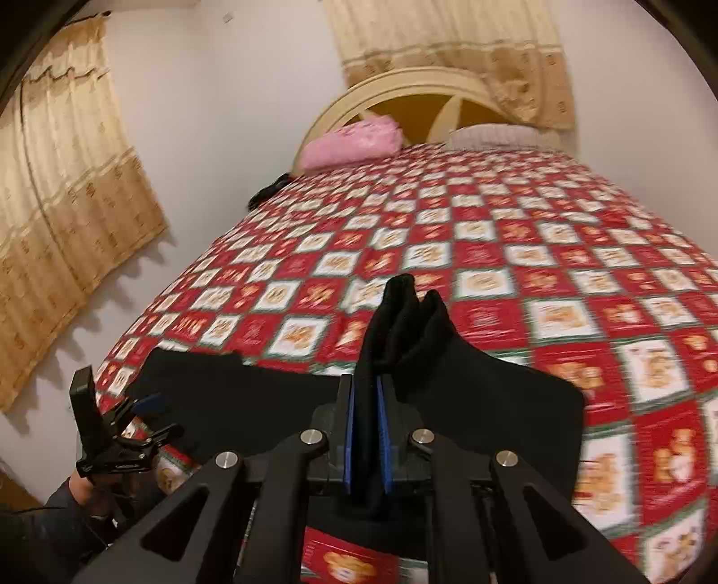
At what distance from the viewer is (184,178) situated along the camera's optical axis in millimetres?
1468

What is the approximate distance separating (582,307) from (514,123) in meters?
1.594

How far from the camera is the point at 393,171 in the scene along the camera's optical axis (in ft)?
3.449

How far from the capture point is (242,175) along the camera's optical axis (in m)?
2.007

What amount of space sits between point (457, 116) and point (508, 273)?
4.996 feet

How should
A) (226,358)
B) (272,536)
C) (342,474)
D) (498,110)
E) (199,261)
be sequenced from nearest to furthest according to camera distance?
1. (272,536)
2. (342,474)
3. (226,358)
4. (199,261)
5. (498,110)

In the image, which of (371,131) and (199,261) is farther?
(371,131)

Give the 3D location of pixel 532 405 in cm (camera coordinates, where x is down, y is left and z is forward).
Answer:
(7.6, -13.5, 17.8)

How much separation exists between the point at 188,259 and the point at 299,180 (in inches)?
36.32

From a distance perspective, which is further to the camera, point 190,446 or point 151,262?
point 151,262

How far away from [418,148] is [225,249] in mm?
1211

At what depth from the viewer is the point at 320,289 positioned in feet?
1.581

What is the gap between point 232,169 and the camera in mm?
1888

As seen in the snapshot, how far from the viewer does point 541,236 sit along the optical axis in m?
0.437

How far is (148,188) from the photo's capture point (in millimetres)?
1150

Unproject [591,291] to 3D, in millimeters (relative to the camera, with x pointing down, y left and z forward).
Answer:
(-25, -312, 276)

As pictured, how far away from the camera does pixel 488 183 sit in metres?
0.712

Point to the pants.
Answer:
(404, 333)
